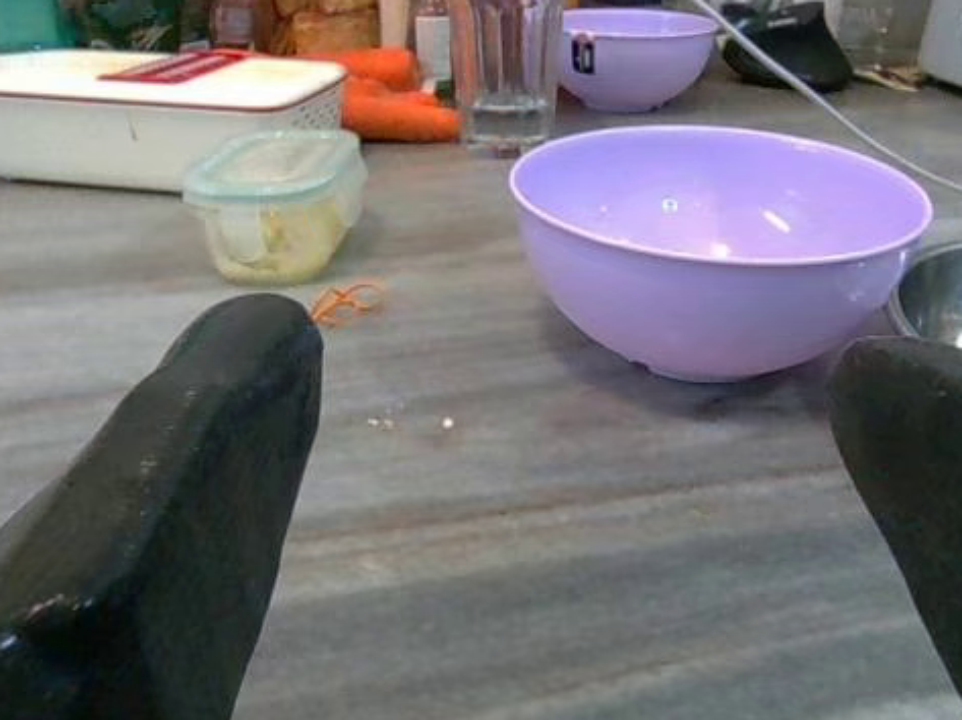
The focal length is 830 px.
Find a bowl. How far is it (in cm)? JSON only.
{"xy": [741, 279], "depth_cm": 22.6}
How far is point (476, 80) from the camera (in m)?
0.497
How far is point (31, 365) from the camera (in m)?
0.287
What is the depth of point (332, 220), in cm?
35.1
